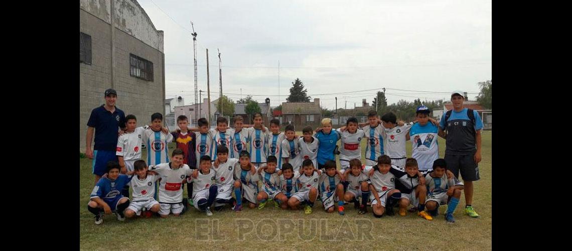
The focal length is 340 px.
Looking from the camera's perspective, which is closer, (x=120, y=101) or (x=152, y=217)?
(x=152, y=217)

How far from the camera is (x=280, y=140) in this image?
20.1 feet

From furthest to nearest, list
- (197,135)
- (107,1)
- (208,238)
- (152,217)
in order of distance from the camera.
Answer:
(107,1)
(197,135)
(152,217)
(208,238)

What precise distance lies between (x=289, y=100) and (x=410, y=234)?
6242 cm

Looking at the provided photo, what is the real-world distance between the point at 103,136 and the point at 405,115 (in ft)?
136

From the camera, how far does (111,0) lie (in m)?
12.3

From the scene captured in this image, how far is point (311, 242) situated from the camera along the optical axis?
12.4 feet

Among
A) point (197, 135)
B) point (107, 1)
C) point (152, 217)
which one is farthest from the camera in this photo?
point (107, 1)

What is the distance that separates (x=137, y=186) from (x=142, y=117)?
11003 millimetres

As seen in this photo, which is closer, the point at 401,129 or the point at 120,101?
the point at 401,129

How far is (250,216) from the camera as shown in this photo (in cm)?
485

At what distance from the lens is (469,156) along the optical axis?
4.73 metres

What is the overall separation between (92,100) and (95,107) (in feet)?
0.96

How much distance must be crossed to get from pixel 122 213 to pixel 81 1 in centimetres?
935

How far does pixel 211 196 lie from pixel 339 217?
75.5 inches

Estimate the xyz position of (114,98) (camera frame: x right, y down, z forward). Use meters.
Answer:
(-2.47, -0.39, 4.84)

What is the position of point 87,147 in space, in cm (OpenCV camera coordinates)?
(-274, 30, 465)

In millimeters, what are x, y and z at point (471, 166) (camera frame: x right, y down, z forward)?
(2595, 578, 4695)

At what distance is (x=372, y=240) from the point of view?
151 inches

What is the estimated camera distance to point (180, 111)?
50250 mm

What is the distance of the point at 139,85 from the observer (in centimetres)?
1487

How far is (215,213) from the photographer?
5.01m

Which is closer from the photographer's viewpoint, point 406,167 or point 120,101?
point 406,167
